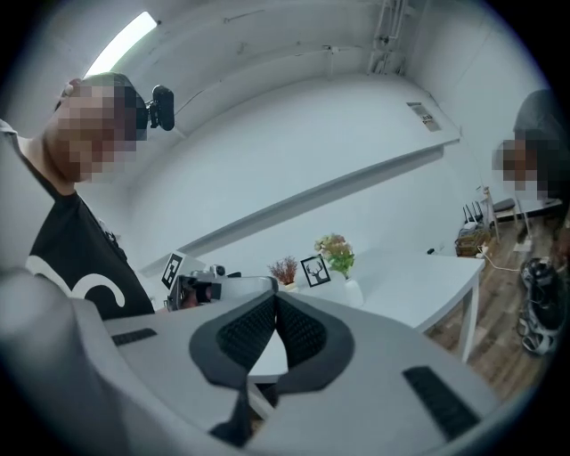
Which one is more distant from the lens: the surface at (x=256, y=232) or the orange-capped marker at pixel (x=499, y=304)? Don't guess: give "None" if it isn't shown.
None
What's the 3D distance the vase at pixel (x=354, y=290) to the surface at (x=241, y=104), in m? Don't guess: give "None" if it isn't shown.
2.28 m
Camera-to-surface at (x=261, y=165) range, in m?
1.26 m
